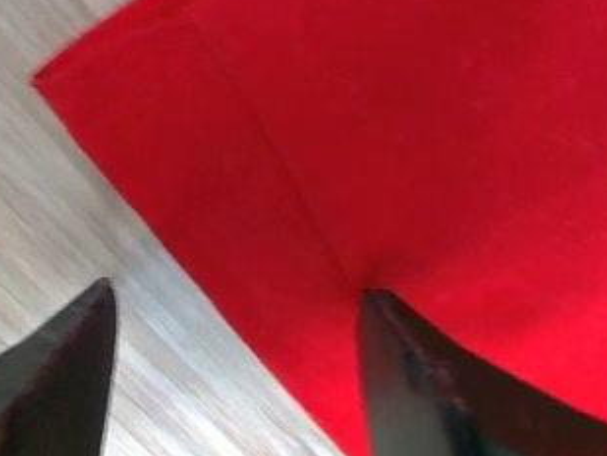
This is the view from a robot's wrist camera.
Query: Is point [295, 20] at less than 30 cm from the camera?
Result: yes
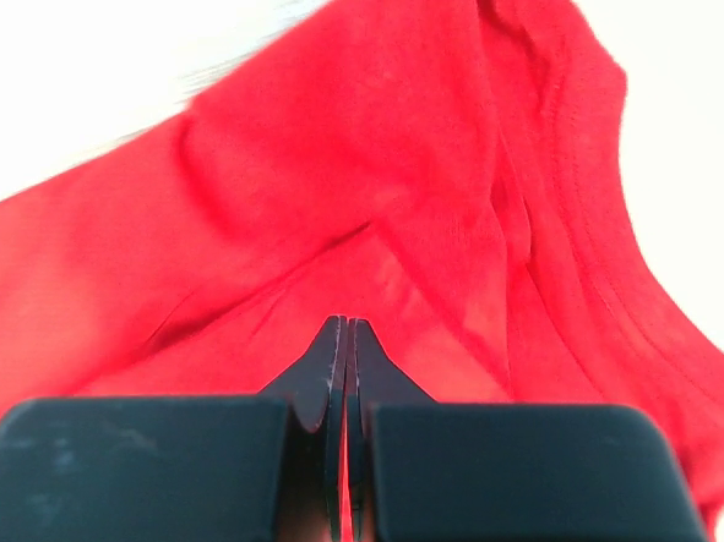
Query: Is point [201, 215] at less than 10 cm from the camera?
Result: no
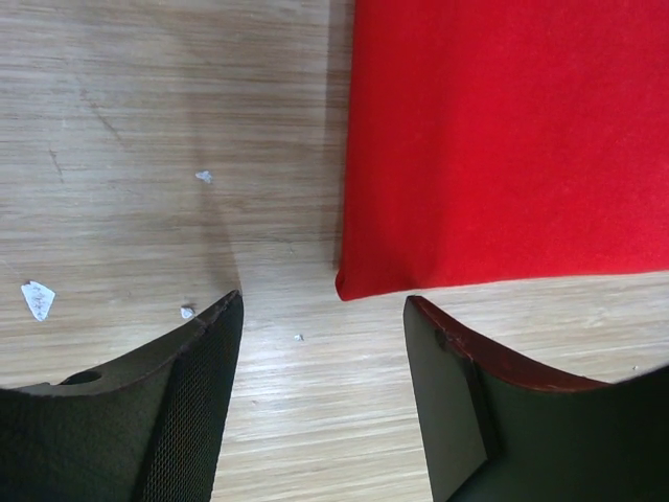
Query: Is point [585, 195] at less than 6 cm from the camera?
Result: no
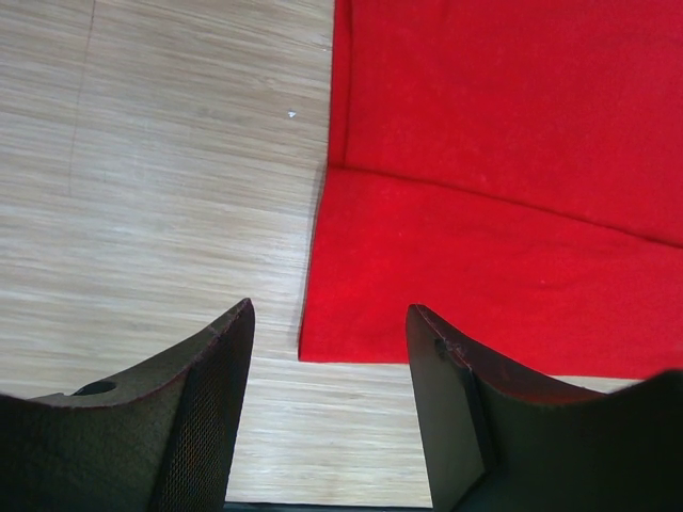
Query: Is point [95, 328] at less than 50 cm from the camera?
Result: yes
